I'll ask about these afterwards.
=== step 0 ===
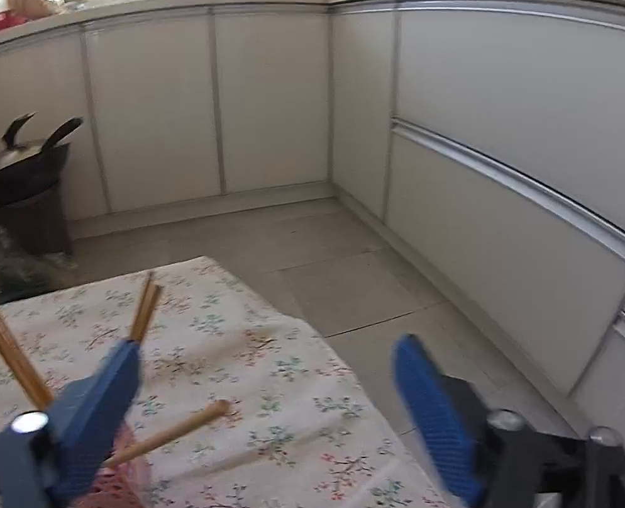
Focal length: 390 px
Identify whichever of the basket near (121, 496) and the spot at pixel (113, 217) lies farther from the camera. spot at pixel (113, 217)
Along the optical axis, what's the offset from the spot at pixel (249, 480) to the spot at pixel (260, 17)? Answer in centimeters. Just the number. 74.1
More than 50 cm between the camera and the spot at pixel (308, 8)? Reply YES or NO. YES
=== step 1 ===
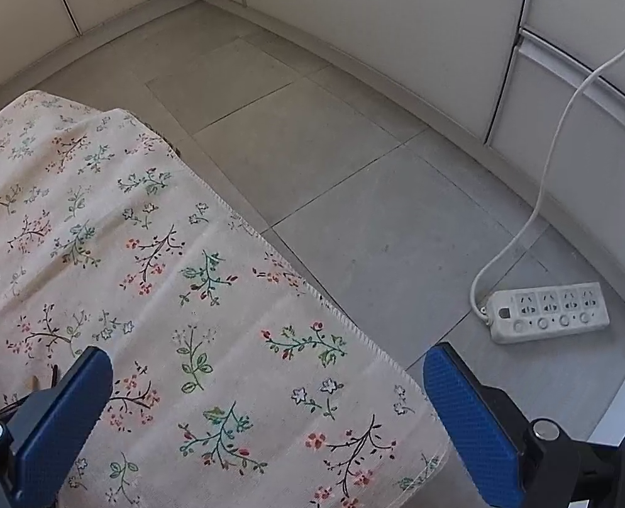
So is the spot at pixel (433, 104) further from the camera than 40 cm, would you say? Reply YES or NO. YES
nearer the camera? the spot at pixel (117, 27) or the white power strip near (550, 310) white power strip near (550, 310)
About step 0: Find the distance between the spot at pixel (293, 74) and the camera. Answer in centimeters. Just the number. 120.0
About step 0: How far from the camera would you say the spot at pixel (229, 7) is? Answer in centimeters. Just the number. 100.8
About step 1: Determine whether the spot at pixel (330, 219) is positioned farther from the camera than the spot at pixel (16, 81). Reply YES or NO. NO
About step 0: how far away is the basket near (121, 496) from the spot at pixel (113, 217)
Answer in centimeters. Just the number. 114.9
